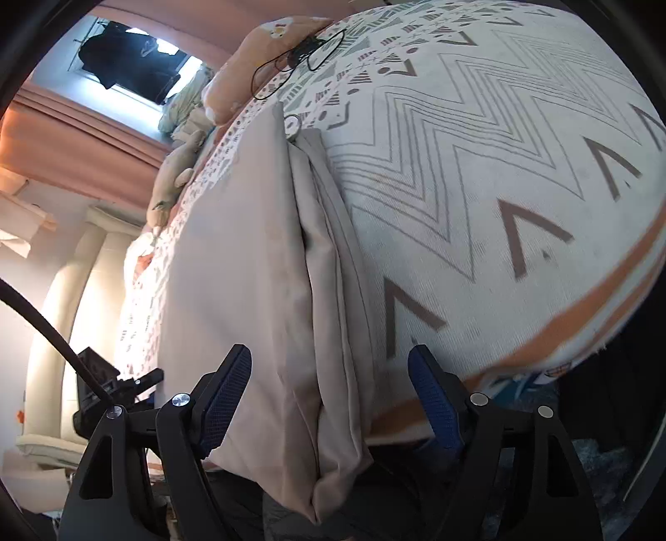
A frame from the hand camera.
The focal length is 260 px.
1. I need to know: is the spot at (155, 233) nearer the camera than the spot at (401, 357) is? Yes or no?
no
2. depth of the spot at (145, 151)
roughly 1.195 m
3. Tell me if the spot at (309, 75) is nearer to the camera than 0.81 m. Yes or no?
yes
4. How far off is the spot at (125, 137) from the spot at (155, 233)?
roughly 0.753 m
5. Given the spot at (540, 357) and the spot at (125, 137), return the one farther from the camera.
the spot at (125, 137)
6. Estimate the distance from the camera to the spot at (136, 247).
roughly 1.289 m
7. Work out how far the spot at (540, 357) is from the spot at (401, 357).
roughly 0.065 m
